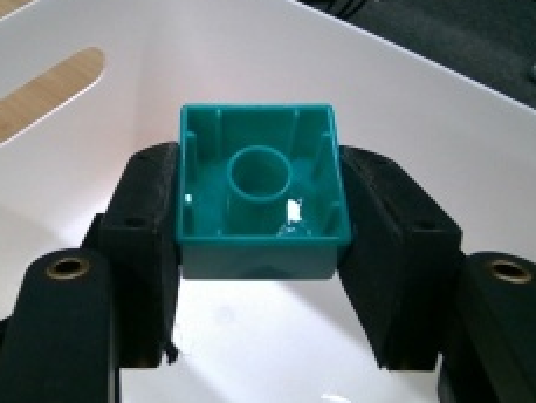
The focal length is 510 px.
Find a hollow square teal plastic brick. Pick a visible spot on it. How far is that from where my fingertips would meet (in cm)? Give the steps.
Where the fingertips would meet: pixel (256, 200), depth: about 11.2 cm
Hollow square teal plastic brick: pixel (232, 190), depth: about 9.8 cm
Forward = object depth - fingertip depth = 9.8 - 11.2 = -1.4 cm
Right of the fingertips: about -0.6 cm
Down from the fingertips: about -0.3 cm
Straight-line distance = sqrt(forward^2 + right^2 + down^2) = sqrt((-1.4)^2 + (-0.6)^2 + (-0.3)^2) = 1.6 cm
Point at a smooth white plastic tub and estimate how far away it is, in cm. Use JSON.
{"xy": [275, 385], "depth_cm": 26.8}
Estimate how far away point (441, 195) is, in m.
0.233
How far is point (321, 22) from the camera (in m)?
0.227
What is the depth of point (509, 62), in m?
1.453
